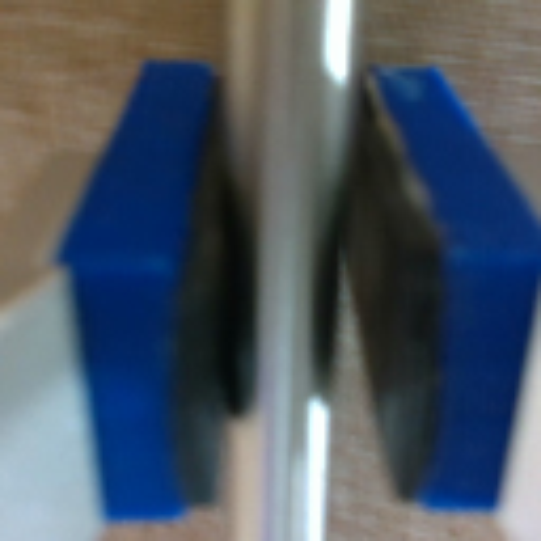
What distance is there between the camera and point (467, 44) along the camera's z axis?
9.43 inches

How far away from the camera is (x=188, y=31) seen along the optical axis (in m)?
0.252

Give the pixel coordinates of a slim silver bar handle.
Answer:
(289,213)

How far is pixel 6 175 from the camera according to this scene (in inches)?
8.97

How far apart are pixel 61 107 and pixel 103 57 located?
1.14 inches

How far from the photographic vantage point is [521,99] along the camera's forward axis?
0.252 m

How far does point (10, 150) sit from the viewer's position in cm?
22.9

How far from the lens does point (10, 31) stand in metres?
0.226

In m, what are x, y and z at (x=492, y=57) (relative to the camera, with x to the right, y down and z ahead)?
(0.102, -0.073, 0.242)

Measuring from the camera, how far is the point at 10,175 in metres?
0.230

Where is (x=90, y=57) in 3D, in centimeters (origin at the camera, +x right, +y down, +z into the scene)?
(-8.9, -7.8, 25.9)

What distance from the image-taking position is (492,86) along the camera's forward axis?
0.249 m
